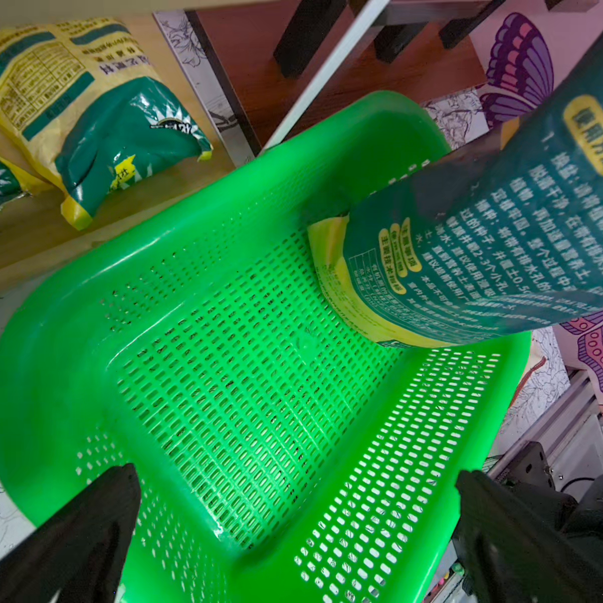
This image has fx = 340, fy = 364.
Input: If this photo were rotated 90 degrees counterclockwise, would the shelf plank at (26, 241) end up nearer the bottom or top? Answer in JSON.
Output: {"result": "bottom"}
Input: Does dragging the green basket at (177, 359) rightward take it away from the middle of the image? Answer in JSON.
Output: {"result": "no"}
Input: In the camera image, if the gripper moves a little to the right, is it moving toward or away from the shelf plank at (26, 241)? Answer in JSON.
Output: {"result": "away from"}
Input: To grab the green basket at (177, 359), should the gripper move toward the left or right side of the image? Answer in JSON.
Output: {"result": "left"}
